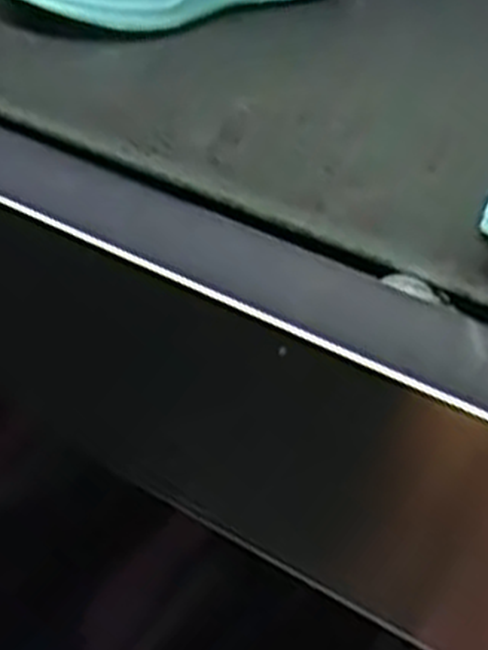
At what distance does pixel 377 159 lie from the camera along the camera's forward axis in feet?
1.42

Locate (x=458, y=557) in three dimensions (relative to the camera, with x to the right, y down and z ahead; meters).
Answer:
(0.125, 0.135, 0.651)

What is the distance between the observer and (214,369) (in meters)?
0.66

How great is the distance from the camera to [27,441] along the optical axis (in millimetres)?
906

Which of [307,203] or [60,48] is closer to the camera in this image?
[307,203]

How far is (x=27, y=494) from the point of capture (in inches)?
34.60

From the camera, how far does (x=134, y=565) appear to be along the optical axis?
0.83 meters

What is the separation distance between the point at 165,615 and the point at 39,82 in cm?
43.1

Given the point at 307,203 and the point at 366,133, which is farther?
the point at 366,133

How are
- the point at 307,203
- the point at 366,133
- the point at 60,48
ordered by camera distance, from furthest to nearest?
the point at 60,48
the point at 366,133
the point at 307,203

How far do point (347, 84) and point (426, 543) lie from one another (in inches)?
11.96

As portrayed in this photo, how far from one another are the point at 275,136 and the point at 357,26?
0.14 meters

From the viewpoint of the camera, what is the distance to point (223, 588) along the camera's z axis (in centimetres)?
78.9

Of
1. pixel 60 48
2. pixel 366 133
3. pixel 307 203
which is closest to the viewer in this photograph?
pixel 307 203

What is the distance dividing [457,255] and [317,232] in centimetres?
4.7

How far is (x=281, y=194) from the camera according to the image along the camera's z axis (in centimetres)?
40.9

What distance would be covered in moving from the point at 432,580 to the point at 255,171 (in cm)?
33.8

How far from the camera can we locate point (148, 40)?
54.1 centimetres

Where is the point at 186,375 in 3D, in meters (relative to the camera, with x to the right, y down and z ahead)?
(-0.034, 0.030, 0.661)

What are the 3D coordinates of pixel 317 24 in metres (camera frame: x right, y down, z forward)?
(0.036, -0.147, 0.568)

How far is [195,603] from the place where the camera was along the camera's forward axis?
2.578 ft

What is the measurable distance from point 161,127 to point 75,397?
491 mm
